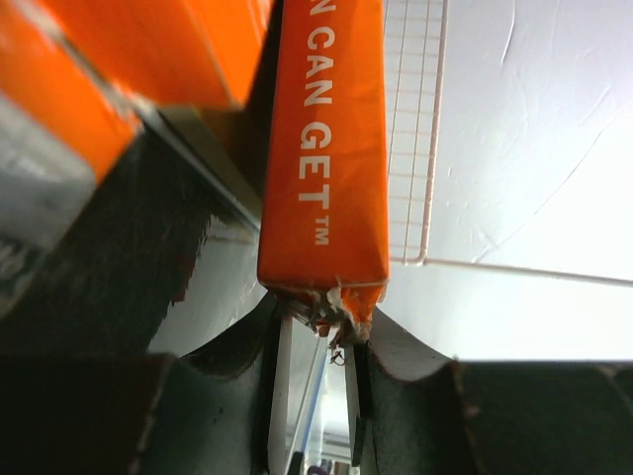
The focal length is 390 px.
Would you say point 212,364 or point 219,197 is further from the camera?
point 219,197

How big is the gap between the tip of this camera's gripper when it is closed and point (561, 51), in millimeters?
374

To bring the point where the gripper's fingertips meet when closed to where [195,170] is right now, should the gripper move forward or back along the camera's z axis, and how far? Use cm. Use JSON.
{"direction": "back", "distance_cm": 3.6}

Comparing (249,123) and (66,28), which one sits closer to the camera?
(66,28)

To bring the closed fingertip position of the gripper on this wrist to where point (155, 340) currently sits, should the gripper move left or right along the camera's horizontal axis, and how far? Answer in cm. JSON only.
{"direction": "left", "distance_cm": 4.3}

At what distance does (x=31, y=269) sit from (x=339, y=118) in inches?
2.40

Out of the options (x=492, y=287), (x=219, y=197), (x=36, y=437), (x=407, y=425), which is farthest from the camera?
(x=492, y=287)

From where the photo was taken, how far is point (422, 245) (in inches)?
7.86

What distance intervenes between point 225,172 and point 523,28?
1.226ft

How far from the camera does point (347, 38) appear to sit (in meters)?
0.084

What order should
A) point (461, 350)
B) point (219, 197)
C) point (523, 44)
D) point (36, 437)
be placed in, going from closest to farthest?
1. point (36, 437)
2. point (219, 197)
3. point (523, 44)
4. point (461, 350)

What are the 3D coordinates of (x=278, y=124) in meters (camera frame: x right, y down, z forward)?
(-0.009, -0.024, 0.080)

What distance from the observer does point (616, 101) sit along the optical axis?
1.248ft

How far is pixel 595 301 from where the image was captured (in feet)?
1.611

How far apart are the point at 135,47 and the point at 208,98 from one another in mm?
22

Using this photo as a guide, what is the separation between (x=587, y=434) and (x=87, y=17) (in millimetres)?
83

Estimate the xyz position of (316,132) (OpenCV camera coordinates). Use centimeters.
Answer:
(-0.1, -2.1, 7.8)

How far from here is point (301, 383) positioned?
38.3 centimetres

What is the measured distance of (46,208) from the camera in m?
0.063

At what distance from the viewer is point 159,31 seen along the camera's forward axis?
6.9cm

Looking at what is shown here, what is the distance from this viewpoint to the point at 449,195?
1.489ft

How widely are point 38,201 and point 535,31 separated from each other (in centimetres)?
43.3

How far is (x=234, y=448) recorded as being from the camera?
0.062 metres

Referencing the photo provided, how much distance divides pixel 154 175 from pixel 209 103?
22 mm

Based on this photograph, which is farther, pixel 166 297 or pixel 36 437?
pixel 166 297

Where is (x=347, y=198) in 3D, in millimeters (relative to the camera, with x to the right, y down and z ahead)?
(5, -8, 73)

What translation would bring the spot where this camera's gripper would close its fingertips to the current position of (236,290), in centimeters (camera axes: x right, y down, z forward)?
(-3.4, 0.3, 1.4)
